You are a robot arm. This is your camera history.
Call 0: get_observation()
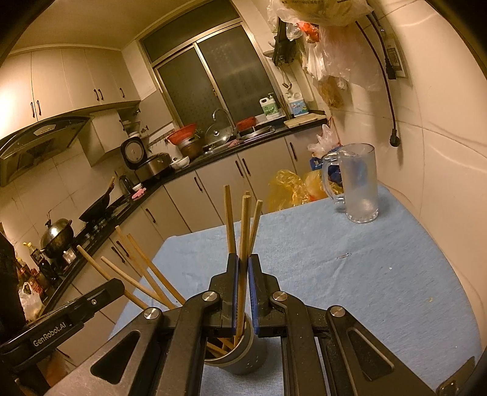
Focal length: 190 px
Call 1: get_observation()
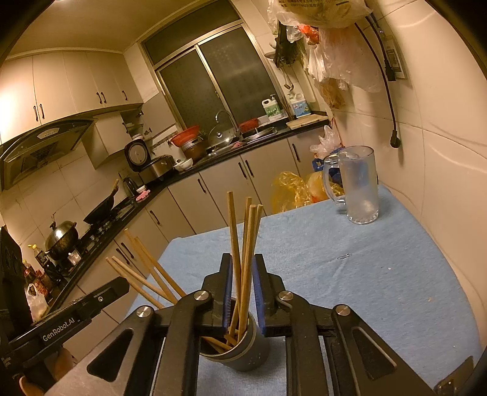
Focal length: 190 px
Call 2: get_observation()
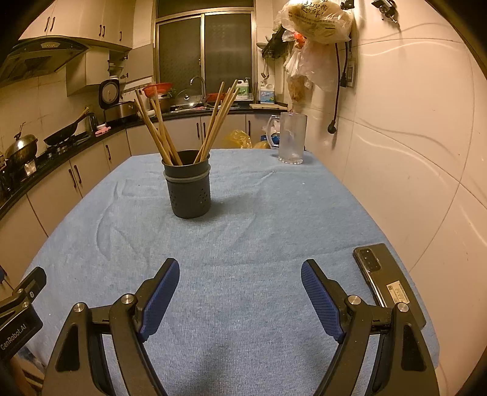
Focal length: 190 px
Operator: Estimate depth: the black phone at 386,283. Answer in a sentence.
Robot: In this image, the depth of the black phone at 386,283 is roughly 7.1 inches.
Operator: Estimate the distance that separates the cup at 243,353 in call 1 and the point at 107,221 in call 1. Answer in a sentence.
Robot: The estimated distance from the point at 107,221 in call 1 to the cup at 243,353 in call 1 is 54.3 inches.
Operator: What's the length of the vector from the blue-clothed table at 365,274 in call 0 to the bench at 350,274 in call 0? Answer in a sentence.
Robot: From the blue-clothed table at 365,274 in call 0 to the bench at 350,274 in call 0 it is 1.0 inches.
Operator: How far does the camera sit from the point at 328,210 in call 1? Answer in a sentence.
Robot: The point at 328,210 in call 1 is at a depth of 16.7 inches.
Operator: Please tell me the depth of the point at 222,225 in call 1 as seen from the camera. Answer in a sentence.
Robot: The distance between the camera and the point at 222,225 in call 1 comes out to 66.1 inches.
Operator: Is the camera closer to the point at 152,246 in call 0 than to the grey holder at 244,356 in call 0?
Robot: no
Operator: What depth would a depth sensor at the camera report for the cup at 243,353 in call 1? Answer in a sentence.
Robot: The cup at 243,353 in call 1 is at a depth of 6.2 inches.
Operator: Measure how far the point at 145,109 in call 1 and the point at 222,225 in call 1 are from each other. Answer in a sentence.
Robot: The estimated distance from the point at 222,225 in call 1 to the point at 145,109 in call 1 is 61.1 inches.
